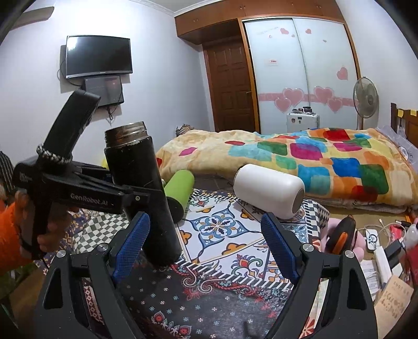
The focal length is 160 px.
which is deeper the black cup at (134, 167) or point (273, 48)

point (273, 48)

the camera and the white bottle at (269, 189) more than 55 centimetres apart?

no

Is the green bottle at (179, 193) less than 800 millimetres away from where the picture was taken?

yes

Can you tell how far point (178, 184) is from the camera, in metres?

approx. 0.366 metres

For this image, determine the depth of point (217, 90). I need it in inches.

approx. 104.8 inches

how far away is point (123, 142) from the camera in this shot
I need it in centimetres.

approx. 15.7 centimetres

